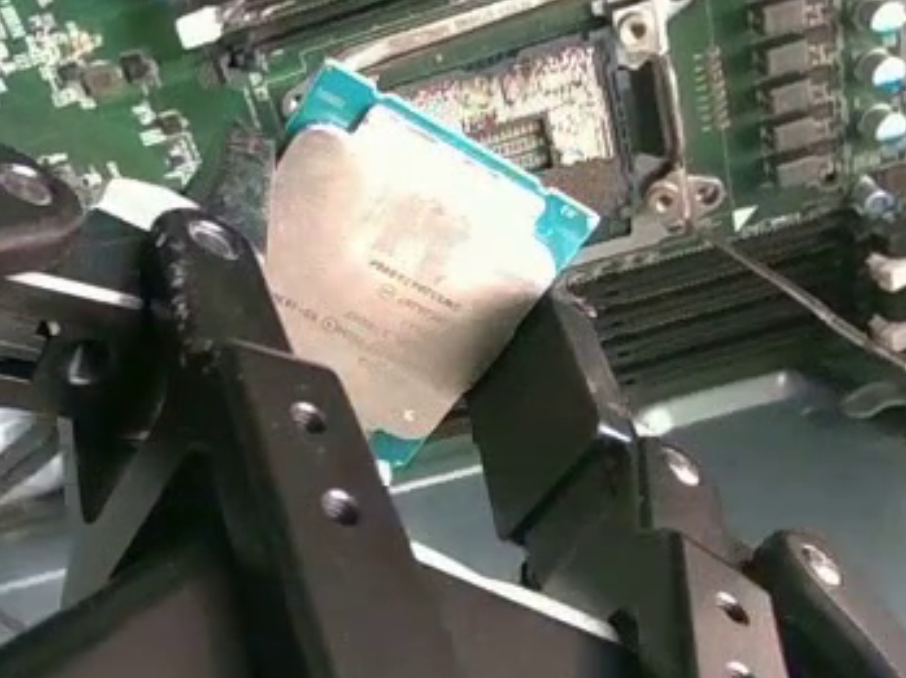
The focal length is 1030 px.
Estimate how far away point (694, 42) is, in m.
0.251
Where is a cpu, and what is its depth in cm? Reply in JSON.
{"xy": [406, 281], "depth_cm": 14.4}
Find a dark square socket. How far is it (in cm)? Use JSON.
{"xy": [533, 107], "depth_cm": 25.4}
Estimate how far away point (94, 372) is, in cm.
10.8
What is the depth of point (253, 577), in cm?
7.4
